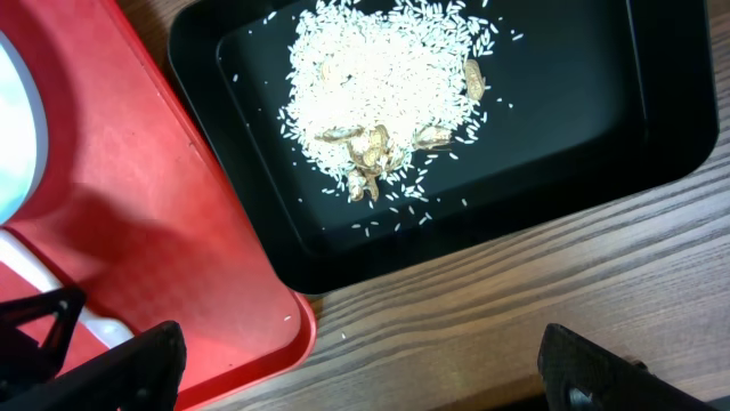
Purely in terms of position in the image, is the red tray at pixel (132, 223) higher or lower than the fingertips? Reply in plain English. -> The red tray at pixel (132, 223) is higher in the image.
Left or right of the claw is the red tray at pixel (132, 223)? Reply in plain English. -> Measured against the claw, the red tray at pixel (132, 223) lies left.
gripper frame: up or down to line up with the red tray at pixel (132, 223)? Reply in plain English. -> In gripper coordinates, pointing straight at the red tray at pixel (132, 223) requires the gripper to move down.
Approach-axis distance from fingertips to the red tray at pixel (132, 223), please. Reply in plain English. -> Along the gripper's pointing direction, the red tray at pixel (132, 223) lies ahead of the fingertips by 177 mm.
